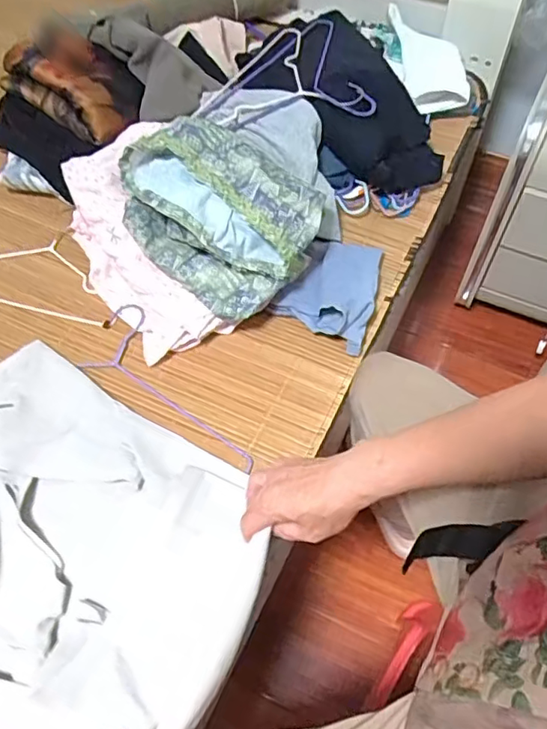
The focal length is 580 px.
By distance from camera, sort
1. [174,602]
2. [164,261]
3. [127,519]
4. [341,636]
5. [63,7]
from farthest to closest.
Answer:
[63,7], [341,636], [164,261], [127,519], [174,602]

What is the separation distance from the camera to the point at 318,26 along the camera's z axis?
96.1 cm

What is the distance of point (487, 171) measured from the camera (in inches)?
55.83

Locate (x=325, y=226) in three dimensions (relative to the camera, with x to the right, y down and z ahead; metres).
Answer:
(0.072, -0.191, 0.797)

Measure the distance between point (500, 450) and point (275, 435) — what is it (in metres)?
0.298

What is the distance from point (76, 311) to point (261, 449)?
330mm

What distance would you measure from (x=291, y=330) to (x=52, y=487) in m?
0.340

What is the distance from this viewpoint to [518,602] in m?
0.294

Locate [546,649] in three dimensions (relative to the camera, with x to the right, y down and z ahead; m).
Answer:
(0.122, 0.127, 0.257)

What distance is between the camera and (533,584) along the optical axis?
28.5 centimetres

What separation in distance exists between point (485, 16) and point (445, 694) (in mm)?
1027

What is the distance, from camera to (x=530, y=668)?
0.262 metres

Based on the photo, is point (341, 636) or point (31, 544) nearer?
point (31, 544)

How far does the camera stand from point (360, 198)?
0.858 metres

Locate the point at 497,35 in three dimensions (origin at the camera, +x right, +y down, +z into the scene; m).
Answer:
(0.382, -0.560, 0.979)

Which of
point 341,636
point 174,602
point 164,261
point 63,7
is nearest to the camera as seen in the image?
point 174,602

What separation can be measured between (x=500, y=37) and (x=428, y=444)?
86.5 centimetres

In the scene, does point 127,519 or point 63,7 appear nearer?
point 127,519

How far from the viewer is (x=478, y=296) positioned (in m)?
1.187

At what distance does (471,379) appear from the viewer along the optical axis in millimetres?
1194

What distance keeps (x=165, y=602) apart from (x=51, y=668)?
0.382ft

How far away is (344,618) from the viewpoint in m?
0.935

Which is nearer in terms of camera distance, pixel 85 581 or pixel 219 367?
pixel 85 581
